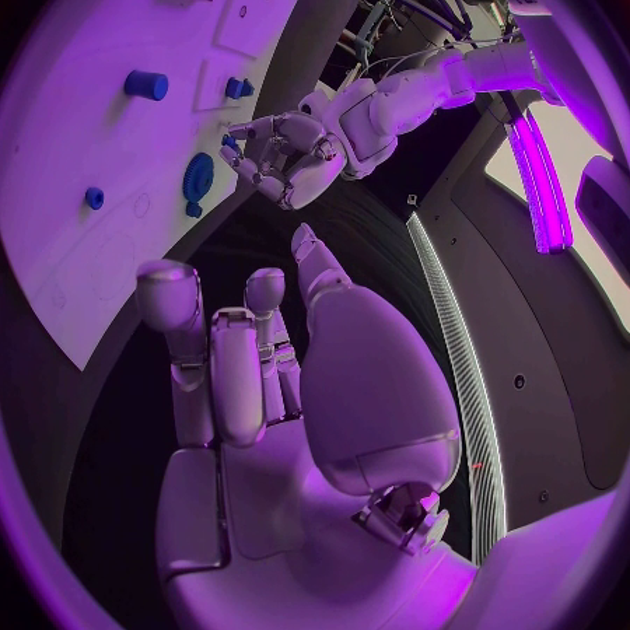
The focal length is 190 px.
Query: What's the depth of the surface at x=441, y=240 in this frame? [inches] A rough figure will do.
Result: 87 inches.
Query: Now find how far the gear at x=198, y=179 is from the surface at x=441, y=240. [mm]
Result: 2884 millimeters.
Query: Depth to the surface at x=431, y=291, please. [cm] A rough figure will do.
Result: 213 centimeters.
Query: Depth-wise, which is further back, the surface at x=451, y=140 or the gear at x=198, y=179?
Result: The surface at x=451, y=140.
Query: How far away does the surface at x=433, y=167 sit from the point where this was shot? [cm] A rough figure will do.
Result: 253 centimeters.
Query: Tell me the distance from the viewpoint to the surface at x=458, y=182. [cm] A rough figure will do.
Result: 213 centimeters.
